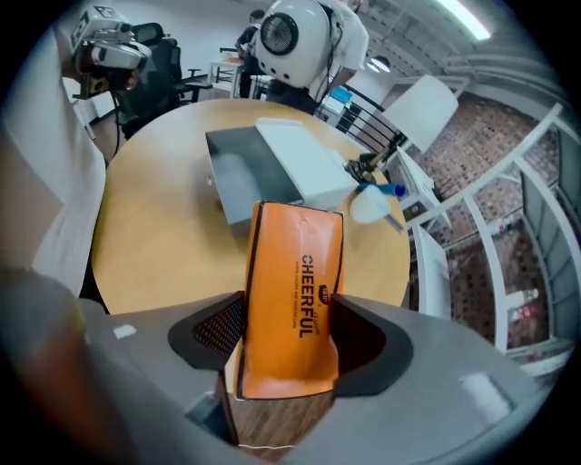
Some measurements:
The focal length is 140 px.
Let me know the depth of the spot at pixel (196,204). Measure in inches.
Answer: Approximately 8.8in.
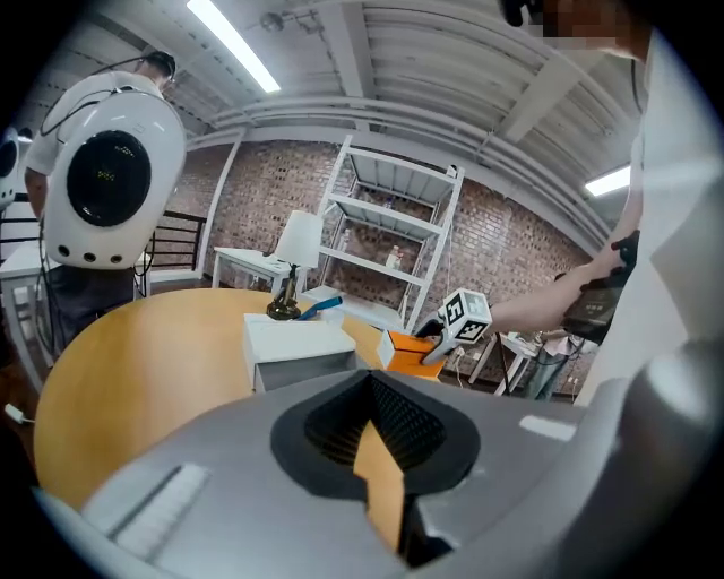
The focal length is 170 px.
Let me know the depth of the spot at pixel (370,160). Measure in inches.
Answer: Approximately 48.2in.
